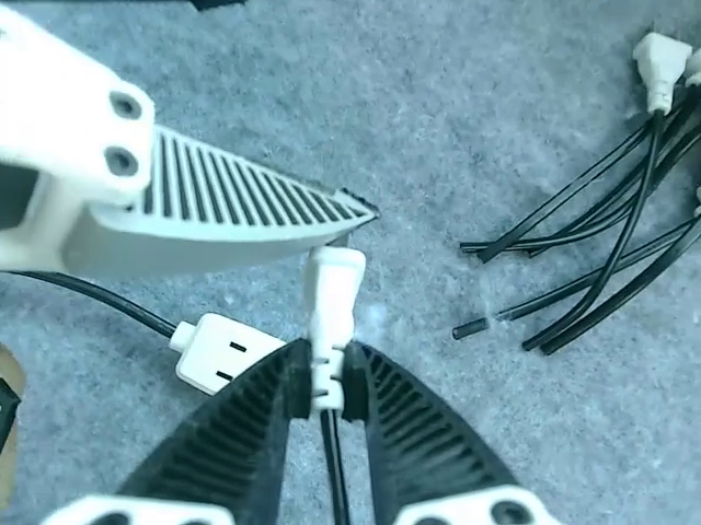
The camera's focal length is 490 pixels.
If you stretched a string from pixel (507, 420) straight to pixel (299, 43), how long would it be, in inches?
7.8 inches
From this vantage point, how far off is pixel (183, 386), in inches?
8.3 inches
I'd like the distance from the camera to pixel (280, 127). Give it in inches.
9.0 inches
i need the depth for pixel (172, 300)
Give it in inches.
8.5 inches
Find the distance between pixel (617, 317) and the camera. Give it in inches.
9.2 inches
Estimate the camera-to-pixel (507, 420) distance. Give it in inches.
8.7 inches
